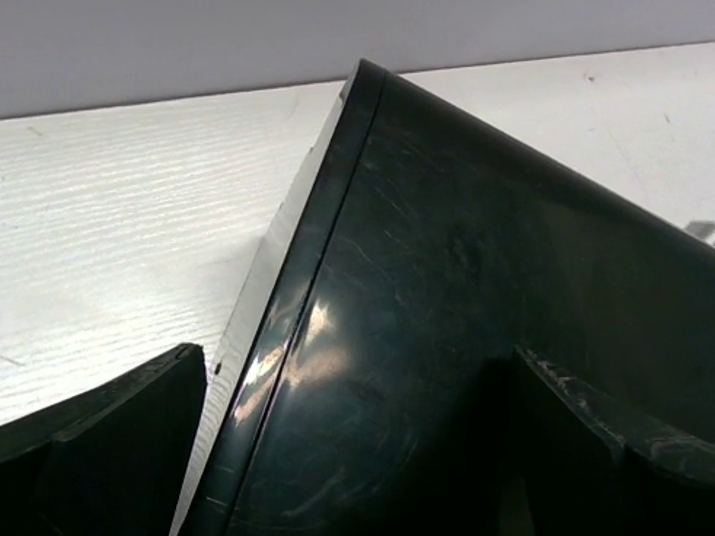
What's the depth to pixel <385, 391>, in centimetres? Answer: 12.6 cm
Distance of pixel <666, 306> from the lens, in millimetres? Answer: 170 mm
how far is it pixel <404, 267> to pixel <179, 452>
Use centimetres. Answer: 6.8 cm
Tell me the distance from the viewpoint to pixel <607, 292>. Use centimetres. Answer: 16.3 cm
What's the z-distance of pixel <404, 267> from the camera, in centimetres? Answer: 13.9 cm
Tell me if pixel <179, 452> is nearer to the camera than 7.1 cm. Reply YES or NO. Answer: NO
